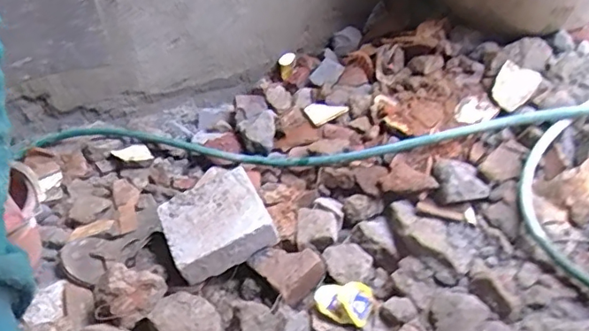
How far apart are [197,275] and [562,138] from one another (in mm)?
679

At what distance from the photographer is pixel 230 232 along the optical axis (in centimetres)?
92.3

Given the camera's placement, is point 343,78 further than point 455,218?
Yes

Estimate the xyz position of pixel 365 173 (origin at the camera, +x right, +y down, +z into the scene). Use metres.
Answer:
(0.138, 0.015, 1.049)

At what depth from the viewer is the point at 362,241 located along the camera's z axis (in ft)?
3.15

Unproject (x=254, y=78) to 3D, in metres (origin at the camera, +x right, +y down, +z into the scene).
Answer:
(-0.104, -0.225, 1.400)

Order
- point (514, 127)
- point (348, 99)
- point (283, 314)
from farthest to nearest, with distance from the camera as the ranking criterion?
point (348, 99) > point (514, 127) > point (283, 314)

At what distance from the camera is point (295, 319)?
899 mm

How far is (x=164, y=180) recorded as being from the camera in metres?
1.19

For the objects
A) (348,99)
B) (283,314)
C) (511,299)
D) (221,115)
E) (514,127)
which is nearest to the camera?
(511,299)

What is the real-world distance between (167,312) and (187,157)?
0.43m

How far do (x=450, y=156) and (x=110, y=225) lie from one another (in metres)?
0.67

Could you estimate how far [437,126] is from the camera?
1.08m

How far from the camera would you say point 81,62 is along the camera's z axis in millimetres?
1276

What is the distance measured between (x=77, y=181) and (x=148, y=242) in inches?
11.32

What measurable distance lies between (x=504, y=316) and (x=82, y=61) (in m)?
1.05

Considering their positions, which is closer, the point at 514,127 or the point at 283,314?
the point at 283,314

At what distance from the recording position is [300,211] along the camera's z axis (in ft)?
3.42

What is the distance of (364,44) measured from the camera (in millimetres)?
1322

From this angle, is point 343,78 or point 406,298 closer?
point 406,298

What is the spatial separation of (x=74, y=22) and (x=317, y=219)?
709 millimetres

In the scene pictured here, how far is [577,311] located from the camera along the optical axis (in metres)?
0.79

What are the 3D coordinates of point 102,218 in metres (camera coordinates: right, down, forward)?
(-0.396, 0.108, 1.115)
